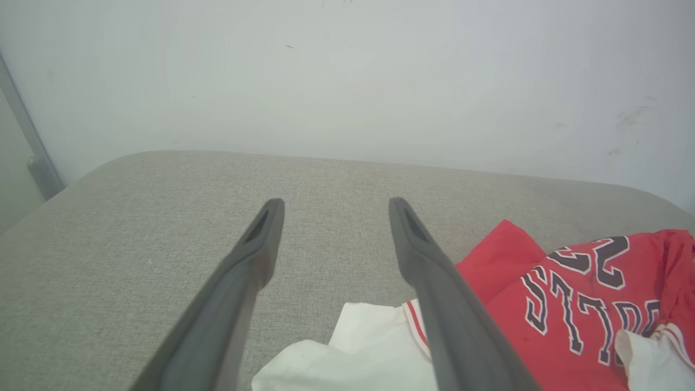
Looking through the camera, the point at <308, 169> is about forty-three centimetres away.
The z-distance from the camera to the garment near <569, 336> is twenty centimetres.
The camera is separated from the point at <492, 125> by sixty-three centimetres.
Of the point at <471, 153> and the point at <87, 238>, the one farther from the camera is the point at <471, 153>.
